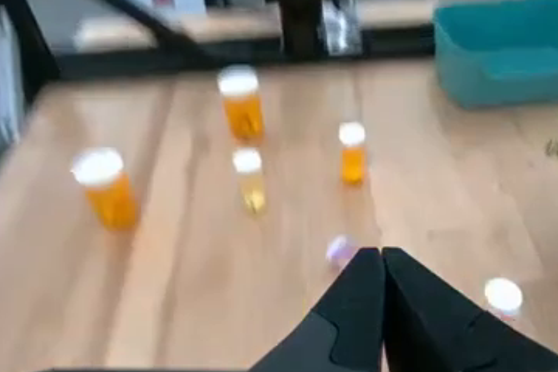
(1) Width of the white cap at x=98, y=165 please. Measure in centimetres. A rough figure will do. Leave out the unit.
Solution: 5
(2) Estimate the camera's range to the white cap at x=98, y=165. Measure in centimetres. A rough figure will do. Leave out the unit.
Solution: 47
